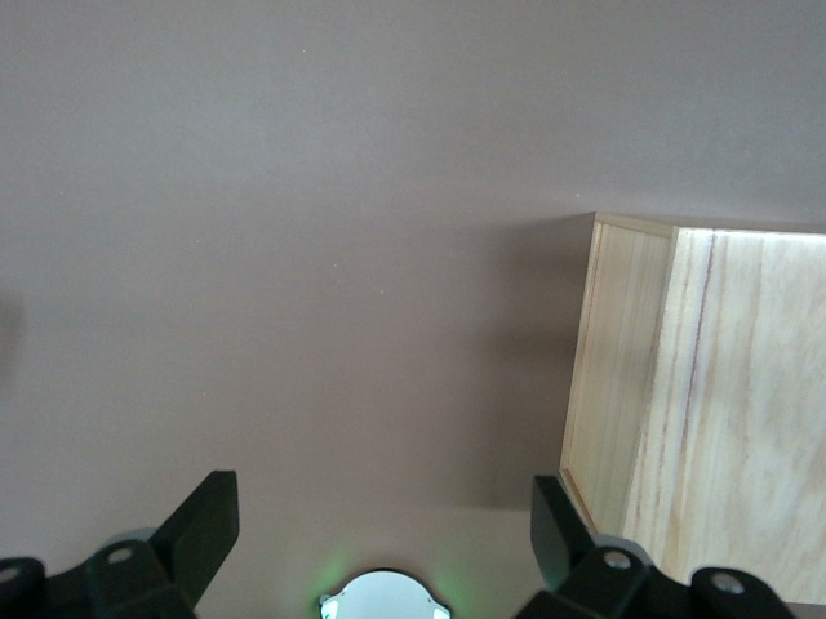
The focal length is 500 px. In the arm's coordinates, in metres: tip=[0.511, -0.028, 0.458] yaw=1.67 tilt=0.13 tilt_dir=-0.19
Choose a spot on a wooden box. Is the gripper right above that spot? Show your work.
Wooden box: pixel (695, 448)
Where the gripper would land: (422, 286)
Offset right in the picture ~ 0.239 m
Offset up in the picture ~ -0.112 m
Picture right, in the arm's axes = (cos(yaw), sin(yaw)) = (cos(1.67), sin(1.67)) = (-0.099, 0.995)
Picture up, in the arm's axes = (-sin(yaw), cos(yaw)) = (-0.995, -0.099)
Move = offset right * picture right + offset up * picture up = 0.239 * (-0.099, 0.995) + (-0.112) * (-0.995, -0.099) = (0.088, 0.249) m
Goal = tip + move = (0.511, -0.028) + (0.088, 0.249) = (0.599, 0.221) m
Length of the move = sqrt(0.088**2 + 0.249**2) = 0.264 m
Lined up (within 0.02 m)? 0.264 >= 0.02, so no
